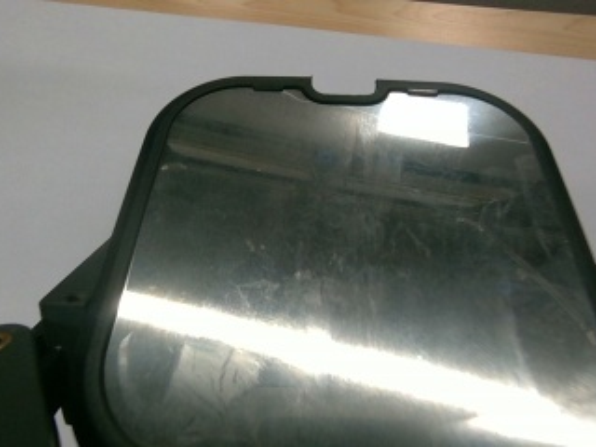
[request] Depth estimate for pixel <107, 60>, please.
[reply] Its depth is about 10.2 in.
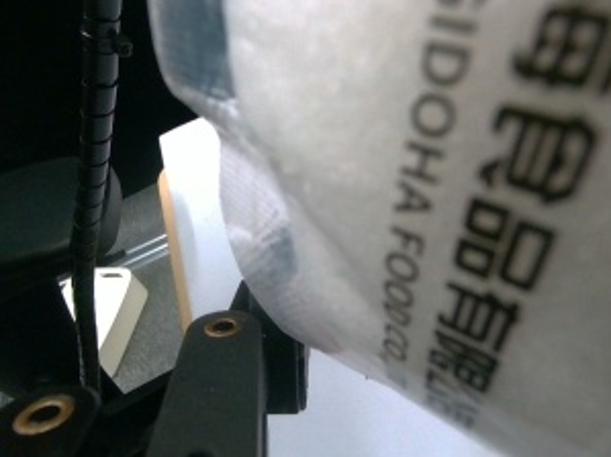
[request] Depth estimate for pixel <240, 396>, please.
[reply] Its depth is about 2.7 in.
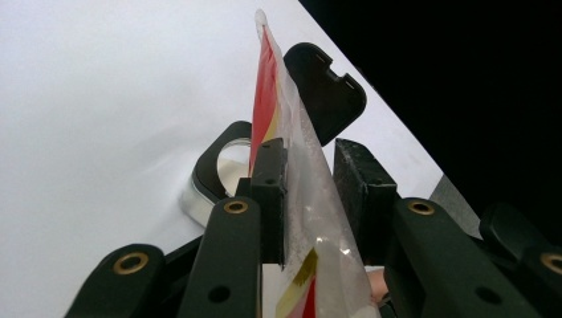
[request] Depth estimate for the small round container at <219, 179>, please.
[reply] Its depth is about 8.5 in.
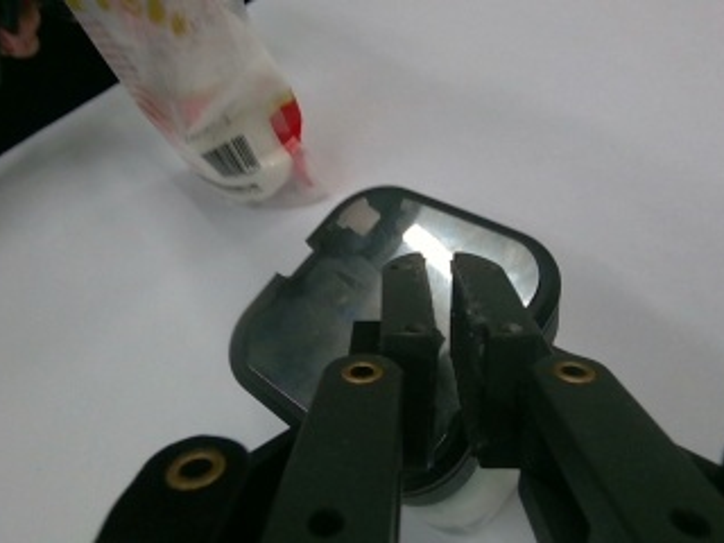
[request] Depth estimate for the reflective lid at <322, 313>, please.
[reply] Its depth is about 5.1 in.
